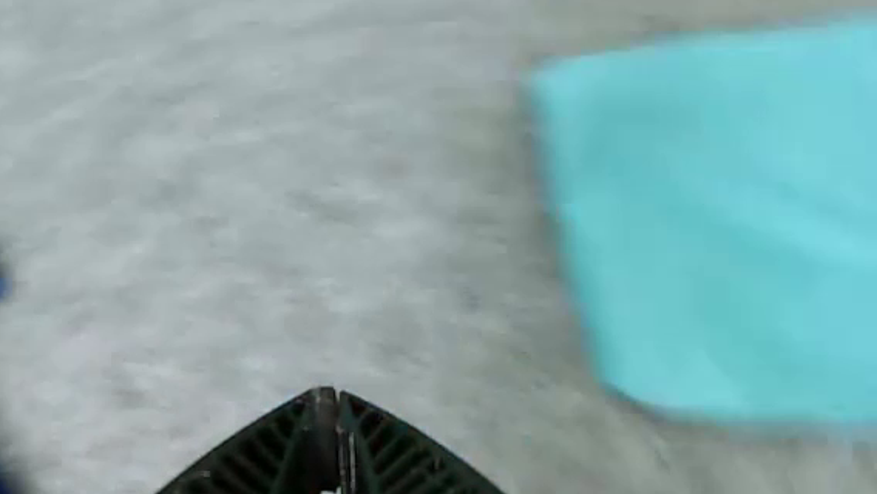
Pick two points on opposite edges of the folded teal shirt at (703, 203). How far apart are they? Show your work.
Actual size ~ 15.3 cm
Opposite edges: (703, 36), (703, 420)
Apparent size = 420 - 36 = 384 px
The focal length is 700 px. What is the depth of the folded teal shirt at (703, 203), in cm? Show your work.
Distance from the camera = focal length * actual size / apparent size = 700 * 15.3 / 384 = 27.9 cm
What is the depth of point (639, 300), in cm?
27.6
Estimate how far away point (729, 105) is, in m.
0.281
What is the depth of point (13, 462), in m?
0.262
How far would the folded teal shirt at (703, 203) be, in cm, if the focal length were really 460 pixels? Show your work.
Distance from the camera = focal length * actual size / apparent size = 460 * 15.3 / 384 = 18.3 cm
